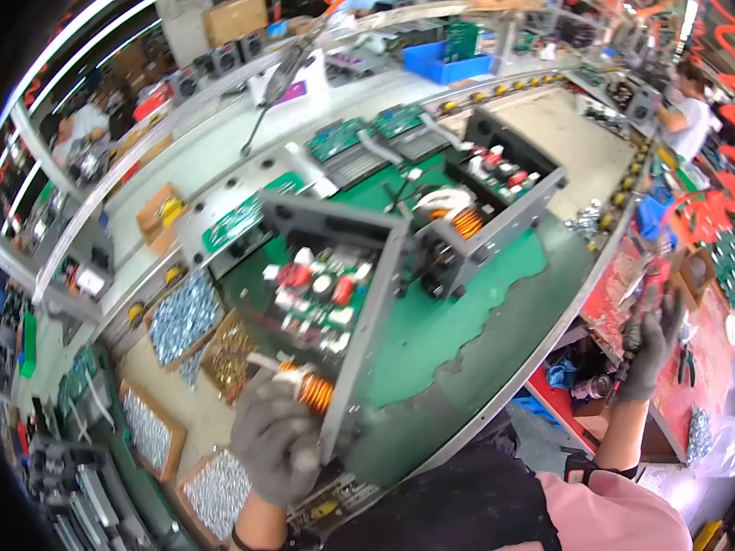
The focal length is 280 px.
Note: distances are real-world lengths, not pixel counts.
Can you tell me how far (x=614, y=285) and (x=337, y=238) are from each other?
0.56 m

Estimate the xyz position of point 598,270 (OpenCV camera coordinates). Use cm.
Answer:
(46.8, -1.2, 43.6)

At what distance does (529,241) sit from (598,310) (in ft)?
0.66

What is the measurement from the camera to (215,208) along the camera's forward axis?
18.34 inches

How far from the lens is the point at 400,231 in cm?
31.0

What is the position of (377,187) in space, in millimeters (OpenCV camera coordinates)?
(17, -175, 546)

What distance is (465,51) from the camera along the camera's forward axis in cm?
79.3

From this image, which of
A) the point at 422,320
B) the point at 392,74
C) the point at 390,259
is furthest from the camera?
the point at 392,74

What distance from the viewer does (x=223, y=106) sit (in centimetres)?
81.4

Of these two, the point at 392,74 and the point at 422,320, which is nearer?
the point at 422,320

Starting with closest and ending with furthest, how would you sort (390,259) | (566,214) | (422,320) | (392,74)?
1. (390,259)
2. (422,320)
3. (566,214)
4. (392,74)

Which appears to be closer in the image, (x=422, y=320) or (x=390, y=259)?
(x=390, y=259)

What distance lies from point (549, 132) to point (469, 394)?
0.95 m

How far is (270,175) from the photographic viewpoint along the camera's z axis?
0.50 metres

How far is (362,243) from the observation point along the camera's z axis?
1.165 ft

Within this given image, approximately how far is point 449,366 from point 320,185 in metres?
0.39

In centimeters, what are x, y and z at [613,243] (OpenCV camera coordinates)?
(55.4, -7.8, 45.9)

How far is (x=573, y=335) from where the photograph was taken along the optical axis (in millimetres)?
460

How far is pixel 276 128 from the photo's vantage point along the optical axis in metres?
0.78

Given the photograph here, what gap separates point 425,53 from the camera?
0.76 metres

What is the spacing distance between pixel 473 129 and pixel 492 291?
1.044 feet

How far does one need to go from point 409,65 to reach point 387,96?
8.39 inches

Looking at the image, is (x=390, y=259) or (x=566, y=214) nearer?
(x=390, y=259)
